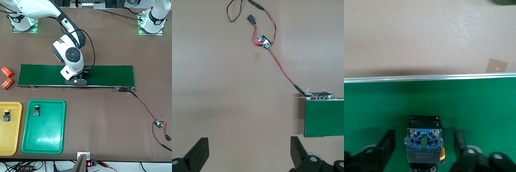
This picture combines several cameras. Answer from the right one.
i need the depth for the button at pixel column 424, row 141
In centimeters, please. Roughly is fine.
13 cm, roughly.

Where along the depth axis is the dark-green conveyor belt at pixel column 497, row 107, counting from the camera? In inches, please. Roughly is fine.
About 6 in from the camera.

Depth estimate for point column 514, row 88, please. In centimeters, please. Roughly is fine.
The depth is 14 cm.

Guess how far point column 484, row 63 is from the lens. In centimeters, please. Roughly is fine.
Estimated at 21 cm.

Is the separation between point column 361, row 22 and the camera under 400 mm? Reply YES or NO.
YES

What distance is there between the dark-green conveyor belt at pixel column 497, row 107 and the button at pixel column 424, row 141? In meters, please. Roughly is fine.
Approximately 0.09 m.

